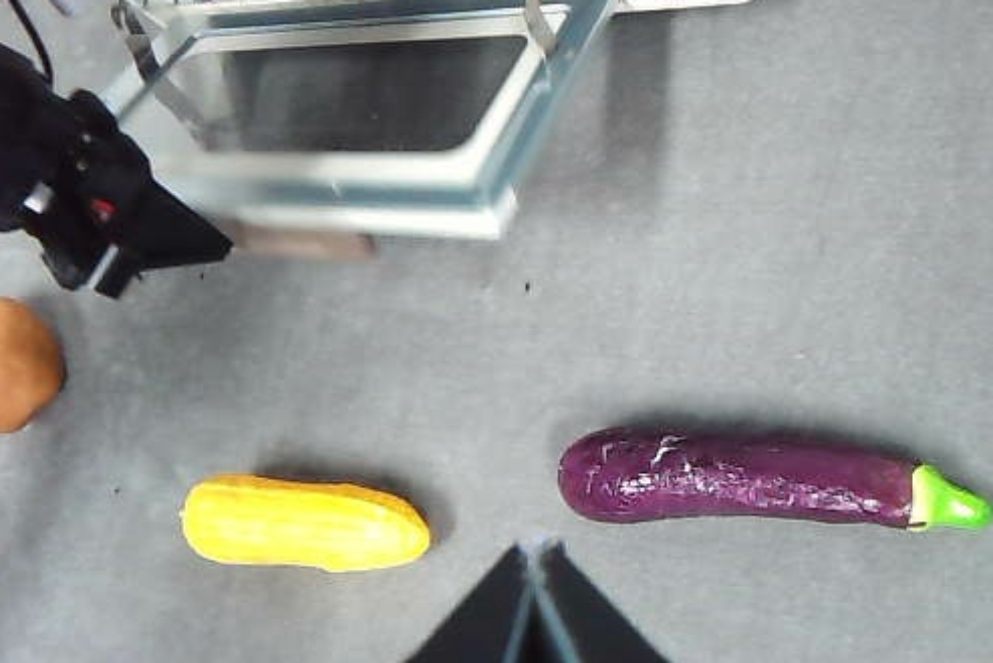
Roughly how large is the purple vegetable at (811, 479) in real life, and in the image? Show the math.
Physical size ≈ 15.3 cm
Opposite edges: (560, 473), (947, 483)
Size in the image = √((947 - 560)² + (483 - 473)²) = 387 px
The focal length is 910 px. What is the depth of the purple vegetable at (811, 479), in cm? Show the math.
Distance = focal length · physical size / size in the image = 910 · 15.3 / 387 = 36.0 cm
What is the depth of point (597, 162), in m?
0.461
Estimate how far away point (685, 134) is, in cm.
44.6
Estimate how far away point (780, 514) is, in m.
0.366
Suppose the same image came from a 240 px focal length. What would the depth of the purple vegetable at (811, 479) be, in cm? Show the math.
Distance = focal length · physical size / size in the image = 240 · 15.3 / 387 = 9.5 cm
